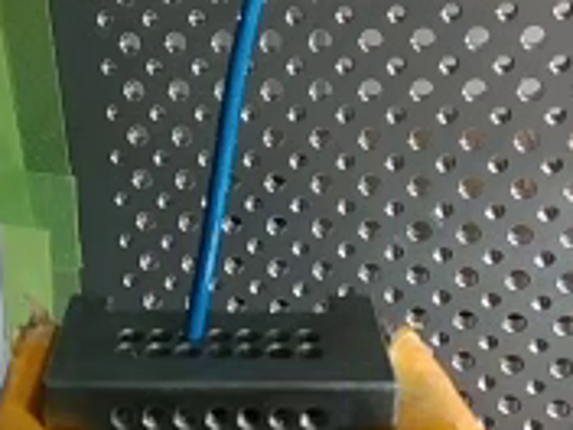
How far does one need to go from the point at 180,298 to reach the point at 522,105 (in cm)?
17.1

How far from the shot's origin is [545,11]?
0.38 metres

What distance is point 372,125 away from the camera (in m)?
0.40

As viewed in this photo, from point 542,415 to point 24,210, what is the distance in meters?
0.25

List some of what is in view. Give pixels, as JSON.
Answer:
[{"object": "blue cable", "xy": [236, 92]}, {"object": "grey connector", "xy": [223, 369]}]

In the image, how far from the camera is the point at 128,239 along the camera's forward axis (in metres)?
0.44

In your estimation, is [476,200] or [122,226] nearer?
[476,200]

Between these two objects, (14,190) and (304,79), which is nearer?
(304,79)

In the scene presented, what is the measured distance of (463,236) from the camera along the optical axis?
1.359ft

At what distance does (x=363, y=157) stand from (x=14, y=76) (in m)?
0.15

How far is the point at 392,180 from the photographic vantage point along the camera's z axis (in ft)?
1.35

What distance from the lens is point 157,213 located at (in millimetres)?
434

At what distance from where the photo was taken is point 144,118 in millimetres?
418

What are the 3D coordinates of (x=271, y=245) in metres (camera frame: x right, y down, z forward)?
(-0.006, 0.014, 0.430)

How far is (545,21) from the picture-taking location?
1.238ft

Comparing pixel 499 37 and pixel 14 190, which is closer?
pixel 499 37

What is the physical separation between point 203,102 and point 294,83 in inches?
1.56

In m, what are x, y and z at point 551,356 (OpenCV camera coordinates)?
(0.112, 0.060, 0.428)
